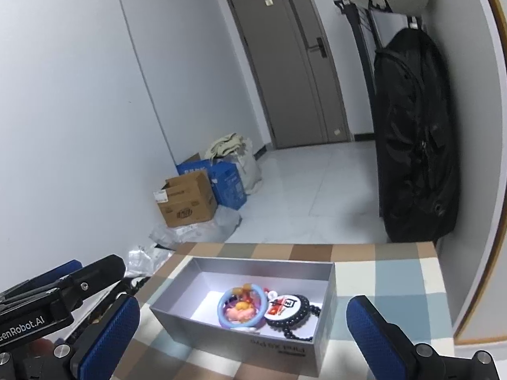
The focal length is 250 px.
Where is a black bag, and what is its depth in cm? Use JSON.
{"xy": [417, 158], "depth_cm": 33.9}
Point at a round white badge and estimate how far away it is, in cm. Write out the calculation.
Pixel: (283, 307)
Edges: (268, 308), (300, 308)
Apparent span = 300 - 268 = 32 px
True span ≈ 3.3 cm
Depth = focal length × true span / apparent span = 250 × 3.3 / 32 = 25.8 cm
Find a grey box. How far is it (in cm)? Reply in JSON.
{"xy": [185, 309], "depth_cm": 29.4}
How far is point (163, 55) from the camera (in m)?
1.268
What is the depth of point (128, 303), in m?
0.091
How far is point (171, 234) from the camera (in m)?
1.198
